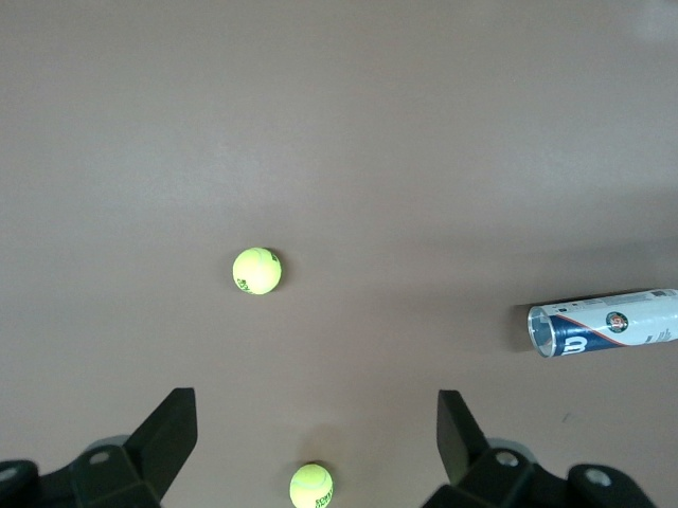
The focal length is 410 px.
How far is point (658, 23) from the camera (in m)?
0.578
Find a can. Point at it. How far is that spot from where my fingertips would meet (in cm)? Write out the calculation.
Where the fingertips would meet: pixel (316, 413), depth ≈ 16.4 cm
Can: pixel (604, 323), depth ≈ 56.8 cm
Forward = object depth - fingertip depth = 56.8 - 16.4 = 40.4 cm
Right of the fingertips ≈ 37.6 cm
Down from the fingertips ≈ 2.8 cm
Total distance = sqrt(forward^2 + right^2 + down^2) = sqrt(40.4^2 + 37.6^2 + 2.8^2) = 55.3 cm
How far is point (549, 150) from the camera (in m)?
0.603
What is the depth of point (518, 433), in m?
0.666
